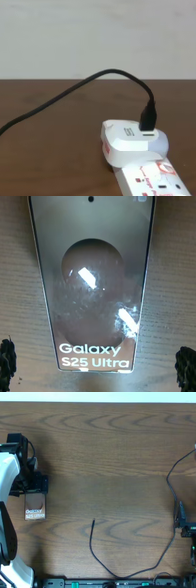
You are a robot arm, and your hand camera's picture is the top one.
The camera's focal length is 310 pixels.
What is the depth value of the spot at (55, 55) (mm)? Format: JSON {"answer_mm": 600}
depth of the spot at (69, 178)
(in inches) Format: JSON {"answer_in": 14.1}
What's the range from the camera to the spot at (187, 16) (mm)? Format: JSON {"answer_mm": 620}
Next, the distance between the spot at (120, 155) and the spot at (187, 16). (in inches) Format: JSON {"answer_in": 14.7}
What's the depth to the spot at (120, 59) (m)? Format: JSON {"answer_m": 0.631}
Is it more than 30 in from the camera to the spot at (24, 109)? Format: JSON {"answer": false}
